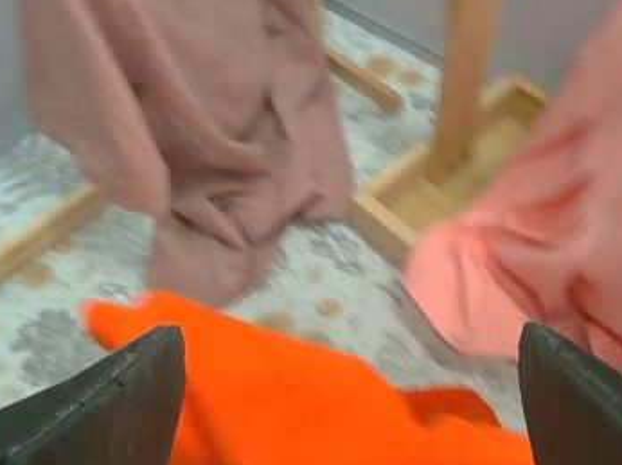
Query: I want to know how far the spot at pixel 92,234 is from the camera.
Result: 72cm
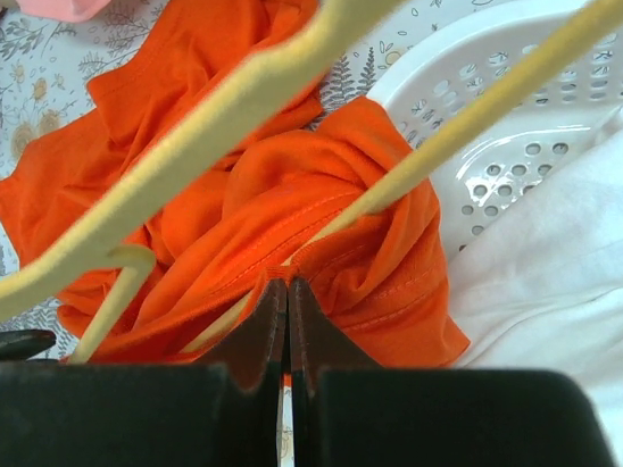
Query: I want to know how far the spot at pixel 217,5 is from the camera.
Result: 29cm
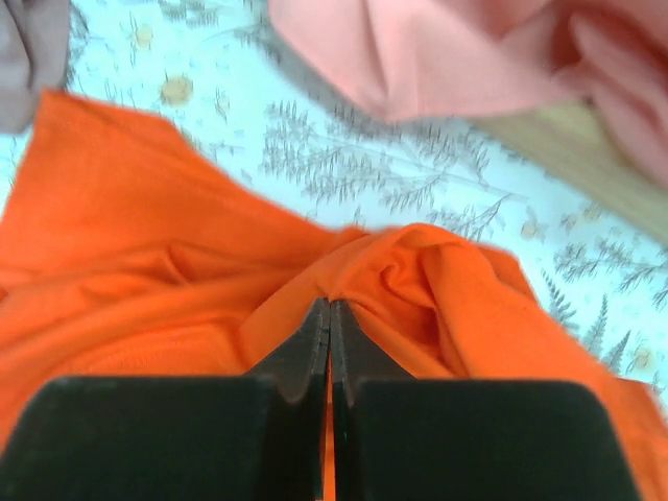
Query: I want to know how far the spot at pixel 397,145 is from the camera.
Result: 25cm
